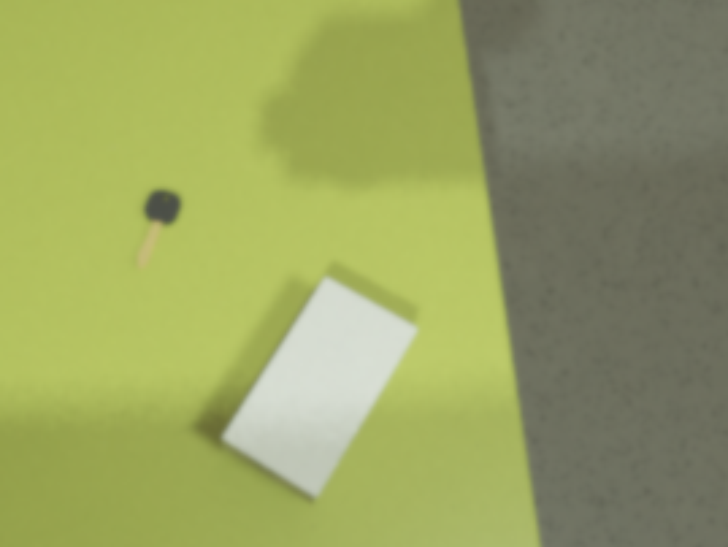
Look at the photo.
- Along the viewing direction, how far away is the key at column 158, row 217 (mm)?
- 493 millimeters
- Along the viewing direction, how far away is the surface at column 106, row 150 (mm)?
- 509 millimeters
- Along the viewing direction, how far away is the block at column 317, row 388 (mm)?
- 443 millimeters
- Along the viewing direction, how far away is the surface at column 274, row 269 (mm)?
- 495 millimeters
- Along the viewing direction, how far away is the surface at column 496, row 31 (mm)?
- 1547 millimeters
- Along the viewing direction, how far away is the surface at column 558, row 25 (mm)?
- 1564 millimeters
